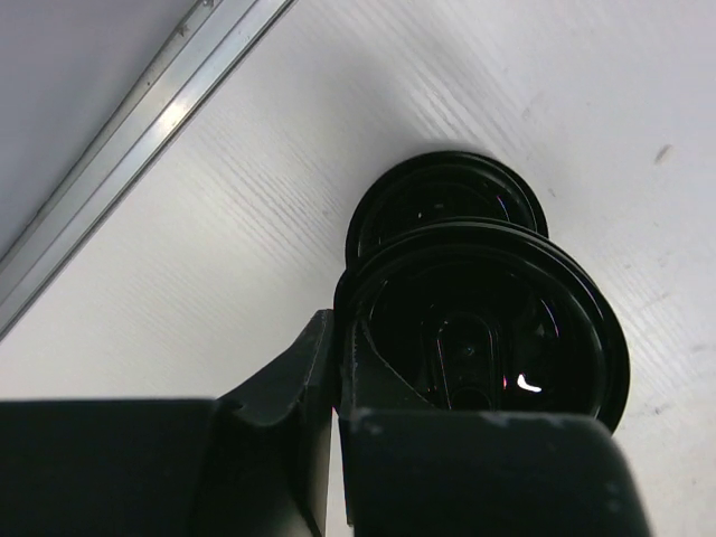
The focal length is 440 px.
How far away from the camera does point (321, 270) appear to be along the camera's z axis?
22.7 cm

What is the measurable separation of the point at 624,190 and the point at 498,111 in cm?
7.2

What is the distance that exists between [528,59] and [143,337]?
0.240m

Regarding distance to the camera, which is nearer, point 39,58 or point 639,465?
point 39,58

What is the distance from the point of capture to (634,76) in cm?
18.3

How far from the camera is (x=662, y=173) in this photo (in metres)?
0.199

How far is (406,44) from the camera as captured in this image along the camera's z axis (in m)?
0.182

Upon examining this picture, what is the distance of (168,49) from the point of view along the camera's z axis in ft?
0.727

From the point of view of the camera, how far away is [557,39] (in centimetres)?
17.9

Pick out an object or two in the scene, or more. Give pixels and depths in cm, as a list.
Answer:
- glossy black round plastic lid (481, 326): 14.8 cm

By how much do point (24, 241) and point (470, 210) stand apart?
23.8 cm

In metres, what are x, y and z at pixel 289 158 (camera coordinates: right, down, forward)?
(-0.031, -0.053, 0.204)

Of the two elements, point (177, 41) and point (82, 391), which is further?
point (82, 391)

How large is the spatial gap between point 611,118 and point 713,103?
4.2cm

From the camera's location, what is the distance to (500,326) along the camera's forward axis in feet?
0.480

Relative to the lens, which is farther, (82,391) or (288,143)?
(82,391)

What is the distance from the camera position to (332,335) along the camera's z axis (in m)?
0.121

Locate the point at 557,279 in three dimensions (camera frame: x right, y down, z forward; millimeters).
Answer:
(60, 2, 130)
